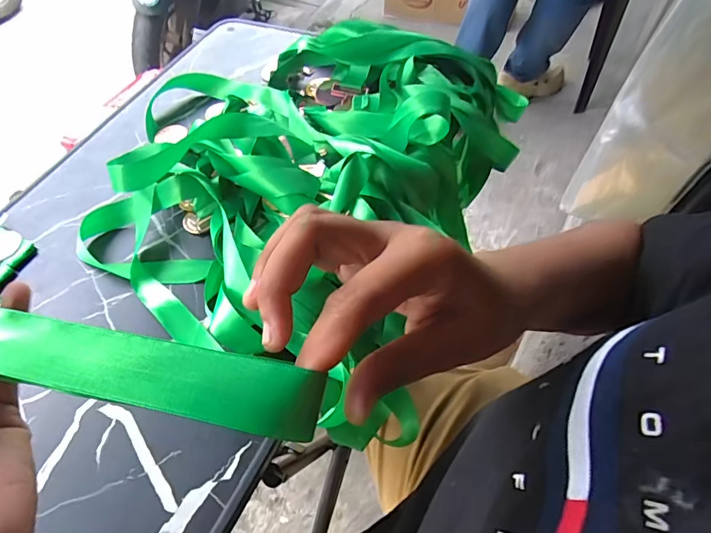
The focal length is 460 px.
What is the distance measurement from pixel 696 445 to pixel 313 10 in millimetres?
2529

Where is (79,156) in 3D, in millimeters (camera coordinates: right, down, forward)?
(-329, -131, 501)

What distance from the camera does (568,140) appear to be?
4.783ft

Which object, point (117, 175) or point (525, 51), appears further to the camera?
point (525, 51)

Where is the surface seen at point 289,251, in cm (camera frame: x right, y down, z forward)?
(-2.7, -0.6, 17.5)

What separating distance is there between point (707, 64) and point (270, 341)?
672 millimetres

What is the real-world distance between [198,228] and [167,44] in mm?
1705

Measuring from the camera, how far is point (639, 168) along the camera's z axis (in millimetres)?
777

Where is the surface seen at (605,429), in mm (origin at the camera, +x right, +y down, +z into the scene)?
(110, 74, 224)

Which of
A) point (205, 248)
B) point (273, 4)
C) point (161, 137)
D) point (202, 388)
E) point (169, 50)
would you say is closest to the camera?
point (202, 388)

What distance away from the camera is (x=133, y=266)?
1.311 ft

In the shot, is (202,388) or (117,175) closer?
(202,388)

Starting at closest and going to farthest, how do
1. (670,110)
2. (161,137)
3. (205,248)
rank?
(205,248)
(161,137)
(670,110)

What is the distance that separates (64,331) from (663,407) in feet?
0.81

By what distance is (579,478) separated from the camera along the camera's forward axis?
0.23 m

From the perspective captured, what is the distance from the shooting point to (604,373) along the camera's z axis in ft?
0.78

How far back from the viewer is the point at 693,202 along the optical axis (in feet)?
2.15

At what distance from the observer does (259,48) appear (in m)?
0.63

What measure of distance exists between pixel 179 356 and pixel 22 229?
0.39 m

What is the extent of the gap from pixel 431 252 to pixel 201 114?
465 mm

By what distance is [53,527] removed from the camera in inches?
10.87

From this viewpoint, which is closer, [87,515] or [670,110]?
[87,515]

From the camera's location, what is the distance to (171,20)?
5.577 ft
